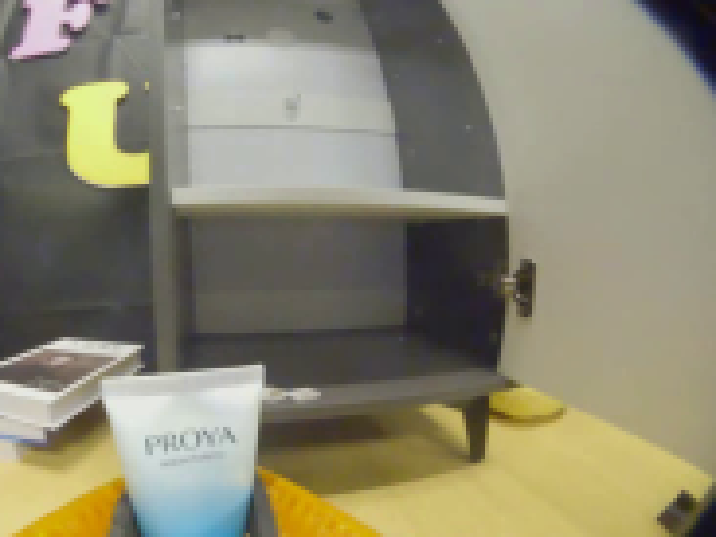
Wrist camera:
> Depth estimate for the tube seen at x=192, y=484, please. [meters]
0.091 m
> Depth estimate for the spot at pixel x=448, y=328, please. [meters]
0.542 m
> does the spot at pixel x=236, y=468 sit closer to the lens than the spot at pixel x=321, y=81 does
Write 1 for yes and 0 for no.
1
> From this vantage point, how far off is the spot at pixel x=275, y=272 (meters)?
0.586 m
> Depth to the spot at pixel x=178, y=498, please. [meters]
0.088 m
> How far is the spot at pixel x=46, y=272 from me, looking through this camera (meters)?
0.621 m
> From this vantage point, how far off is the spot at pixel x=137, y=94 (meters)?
0.705 m
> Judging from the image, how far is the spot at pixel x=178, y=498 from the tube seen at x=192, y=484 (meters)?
0.008 m
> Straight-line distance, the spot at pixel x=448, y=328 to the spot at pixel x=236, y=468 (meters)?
0.473 m
